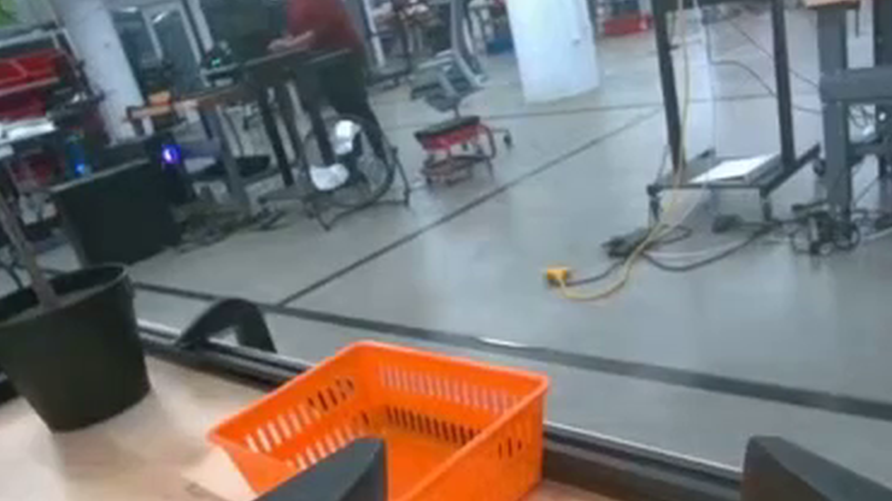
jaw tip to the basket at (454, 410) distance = 12.6 in
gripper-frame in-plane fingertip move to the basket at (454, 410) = left: 1.2 in, down: 5.3 in
